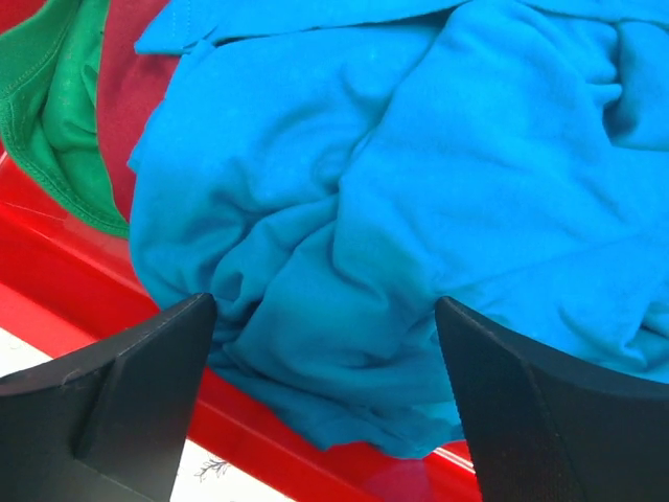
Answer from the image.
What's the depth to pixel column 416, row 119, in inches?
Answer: The depth is 5.6 inches.
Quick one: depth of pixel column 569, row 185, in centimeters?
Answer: Roughly 14.4 centimeters from the viewpoint.
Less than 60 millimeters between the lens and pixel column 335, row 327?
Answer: nope
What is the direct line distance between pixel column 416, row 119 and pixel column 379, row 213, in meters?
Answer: I'd say 0.035 meters.
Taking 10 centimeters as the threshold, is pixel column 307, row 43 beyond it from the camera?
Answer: yep
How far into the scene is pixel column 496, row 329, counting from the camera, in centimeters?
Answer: Its depth is about 10.7 centimeters.
